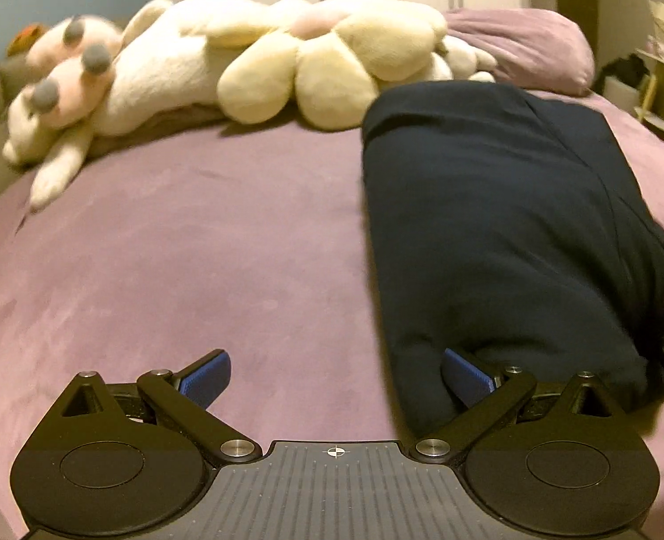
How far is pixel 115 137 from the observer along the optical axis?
0.77 meters

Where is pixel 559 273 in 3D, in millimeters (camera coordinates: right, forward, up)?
(100, 120, -2)

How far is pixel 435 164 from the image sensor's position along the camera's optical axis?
0.20m

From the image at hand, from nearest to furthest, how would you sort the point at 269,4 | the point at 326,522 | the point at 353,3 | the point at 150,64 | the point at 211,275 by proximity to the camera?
the point at 326,522
the point at 211,275
the point at 353,3
the point at 150,64
the point at 269,4

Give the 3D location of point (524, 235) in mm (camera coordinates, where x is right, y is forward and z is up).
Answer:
(91, 137, 17)

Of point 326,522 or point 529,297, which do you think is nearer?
point 326,522

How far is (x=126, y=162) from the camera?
26.15 inches

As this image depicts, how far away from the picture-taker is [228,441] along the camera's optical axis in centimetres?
6.4

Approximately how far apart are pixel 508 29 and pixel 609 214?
85.1cm

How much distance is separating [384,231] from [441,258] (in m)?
0.06

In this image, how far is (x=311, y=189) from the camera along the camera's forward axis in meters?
0.41

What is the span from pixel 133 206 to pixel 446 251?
0.50 metres

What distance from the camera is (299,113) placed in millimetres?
657

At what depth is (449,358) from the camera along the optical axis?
0.13 metres

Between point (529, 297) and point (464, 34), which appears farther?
point (464, 34)

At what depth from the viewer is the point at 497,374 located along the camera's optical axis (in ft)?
0.32

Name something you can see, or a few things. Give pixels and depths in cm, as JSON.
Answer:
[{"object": "purple pillow", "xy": [519, 45], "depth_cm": 61.1}, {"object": "dark navy garment", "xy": [488, 226], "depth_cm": 14.6}, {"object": "purple bed cover", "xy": [200, 254], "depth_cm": 34.0}]

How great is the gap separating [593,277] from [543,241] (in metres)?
0.03
